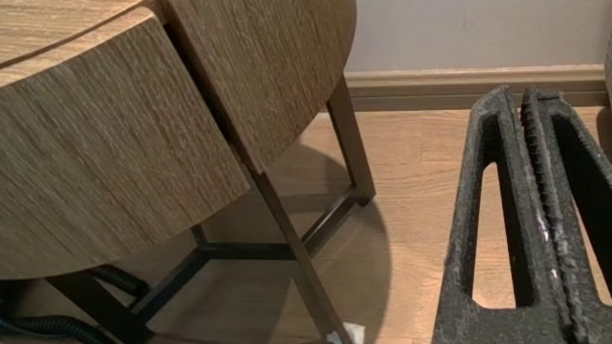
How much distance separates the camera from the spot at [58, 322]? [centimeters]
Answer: The depth is 82.5 cm.
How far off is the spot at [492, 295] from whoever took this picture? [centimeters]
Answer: Depth: 72.8 cm.
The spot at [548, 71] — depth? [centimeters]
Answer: Looks like 86.8 cm.
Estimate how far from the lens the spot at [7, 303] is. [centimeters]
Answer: Its depth is about 88.4 cm.
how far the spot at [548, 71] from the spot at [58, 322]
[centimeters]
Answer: About 72.5 cm, straight-line.
